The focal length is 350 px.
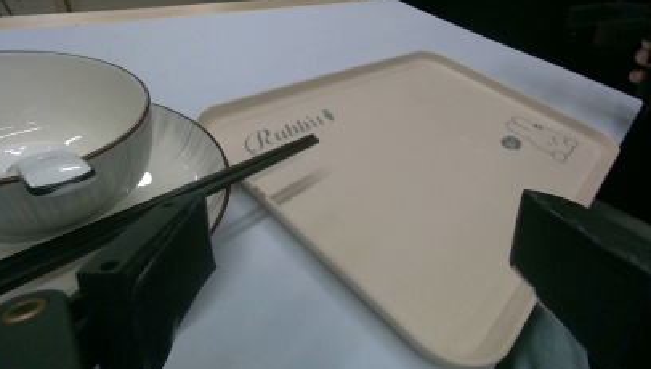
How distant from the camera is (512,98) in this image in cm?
43.6

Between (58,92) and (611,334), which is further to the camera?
(58,92)

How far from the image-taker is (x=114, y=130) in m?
0.19

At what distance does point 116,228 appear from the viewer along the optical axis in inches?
6.30

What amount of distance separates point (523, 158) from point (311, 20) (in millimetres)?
367

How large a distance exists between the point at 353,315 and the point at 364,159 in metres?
0.14

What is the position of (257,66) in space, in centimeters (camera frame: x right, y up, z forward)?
(-7.6, 13.1, 38.6)

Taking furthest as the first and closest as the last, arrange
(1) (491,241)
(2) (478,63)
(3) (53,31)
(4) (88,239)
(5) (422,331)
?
(2) (478,63)
(3) (53,31)
(1) (491,241)
(5) (422,331)
(4) (88,239)

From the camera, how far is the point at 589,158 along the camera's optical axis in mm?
363

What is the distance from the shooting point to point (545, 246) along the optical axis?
0.08 metres

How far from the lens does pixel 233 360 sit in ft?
0.53

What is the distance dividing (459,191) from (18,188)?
0.27 meters

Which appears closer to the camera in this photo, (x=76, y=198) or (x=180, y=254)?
(x=180, y=254)

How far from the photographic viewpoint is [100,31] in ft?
1.25

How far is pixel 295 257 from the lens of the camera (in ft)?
0.69

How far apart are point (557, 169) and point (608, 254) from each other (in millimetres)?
320

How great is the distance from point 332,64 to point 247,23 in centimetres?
14.5

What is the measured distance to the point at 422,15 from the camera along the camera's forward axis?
0.67 m

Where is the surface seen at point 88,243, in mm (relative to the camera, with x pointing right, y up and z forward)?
(-105, -26, 153)

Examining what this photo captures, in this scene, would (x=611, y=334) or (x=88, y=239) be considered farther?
(x=88, y=239)

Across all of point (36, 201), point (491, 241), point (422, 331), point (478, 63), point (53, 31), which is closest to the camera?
point (36, 201)

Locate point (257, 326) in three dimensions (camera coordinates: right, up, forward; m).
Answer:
(-0.034, -0.071, 0.174)

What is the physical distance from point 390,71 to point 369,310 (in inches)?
12.90
